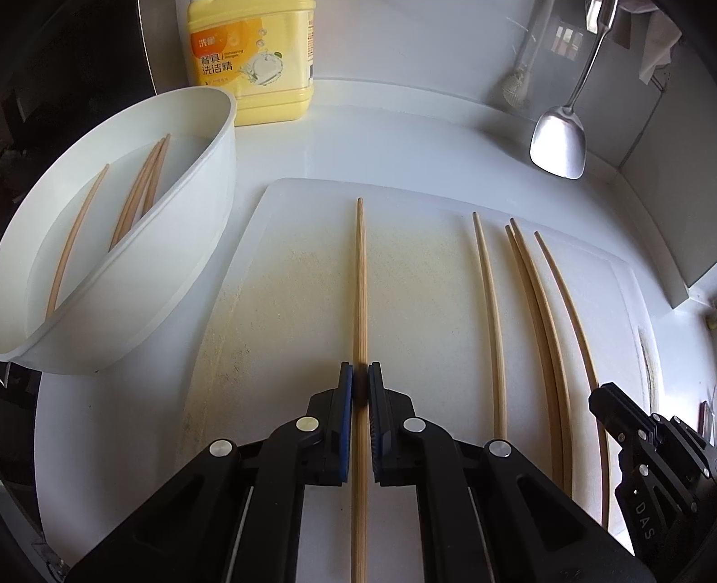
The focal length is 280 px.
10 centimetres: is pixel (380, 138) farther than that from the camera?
yes
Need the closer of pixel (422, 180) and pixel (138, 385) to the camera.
pixel (138, 385)
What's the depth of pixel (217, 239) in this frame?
16.7 centimetres
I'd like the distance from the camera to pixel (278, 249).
16.6 centimetres
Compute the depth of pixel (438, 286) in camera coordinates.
16.0 centimetres
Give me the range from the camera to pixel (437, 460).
5.9 centimetres
